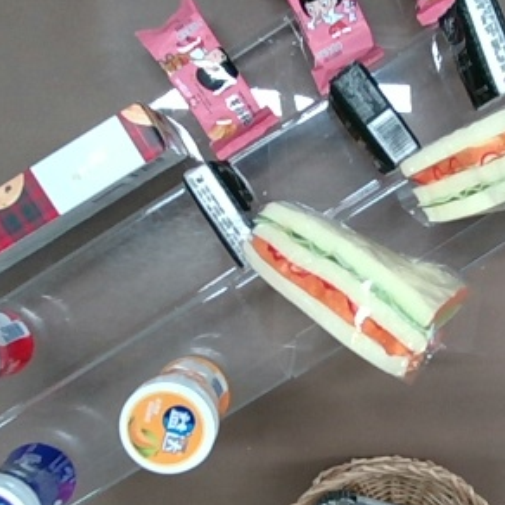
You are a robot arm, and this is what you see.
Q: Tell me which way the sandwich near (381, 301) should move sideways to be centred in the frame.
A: left
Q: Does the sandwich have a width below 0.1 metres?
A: Yes
